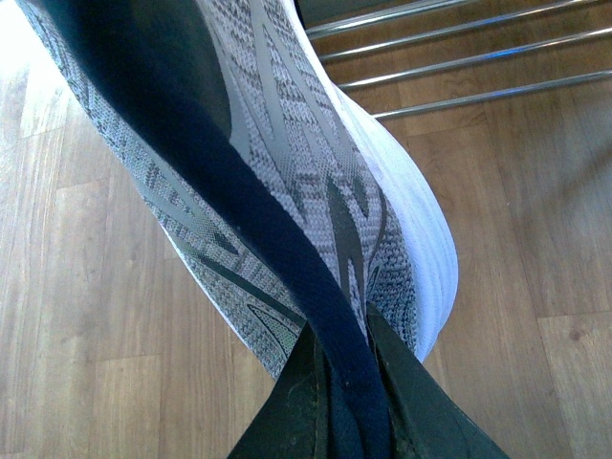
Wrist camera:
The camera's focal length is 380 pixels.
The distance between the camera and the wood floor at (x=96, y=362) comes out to 22.1 inches.
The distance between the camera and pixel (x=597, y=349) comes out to 16.8 inches.
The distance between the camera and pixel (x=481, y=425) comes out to 16.8 inches.
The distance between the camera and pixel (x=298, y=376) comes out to 2.6 inches.
